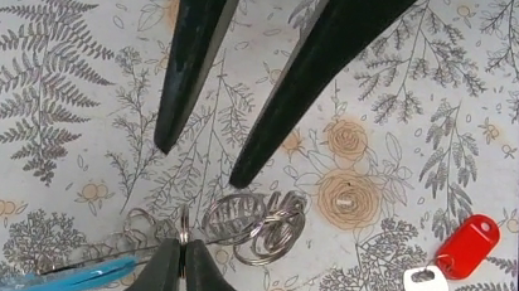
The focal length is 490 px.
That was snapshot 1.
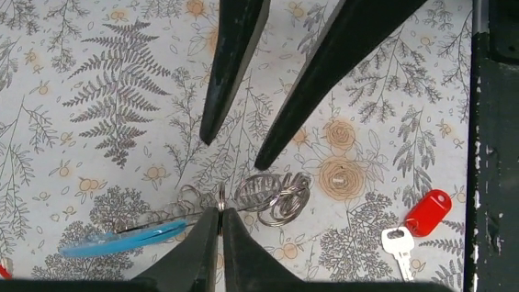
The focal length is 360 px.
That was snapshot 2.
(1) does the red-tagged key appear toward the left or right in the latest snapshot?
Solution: Right
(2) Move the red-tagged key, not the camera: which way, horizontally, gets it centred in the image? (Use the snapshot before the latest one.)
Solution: Left
